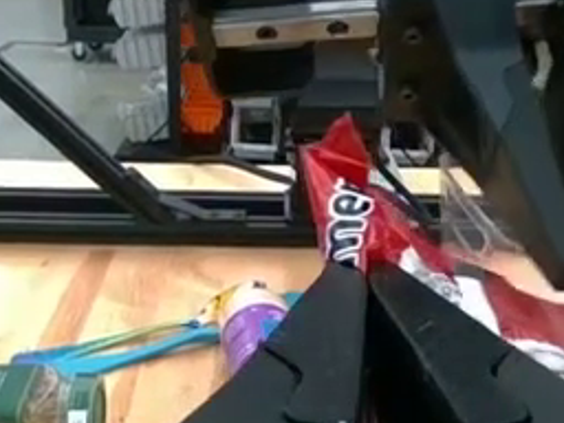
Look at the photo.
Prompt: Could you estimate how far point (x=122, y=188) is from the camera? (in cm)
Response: 58.2 cm

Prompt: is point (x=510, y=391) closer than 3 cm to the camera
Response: no

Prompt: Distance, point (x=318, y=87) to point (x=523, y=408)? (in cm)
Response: 50.5 cm

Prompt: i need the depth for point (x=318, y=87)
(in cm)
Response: 55.3 cm

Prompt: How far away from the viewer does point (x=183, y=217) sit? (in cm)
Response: 59.9 cm

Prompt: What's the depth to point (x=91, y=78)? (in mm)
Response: 3470 mm

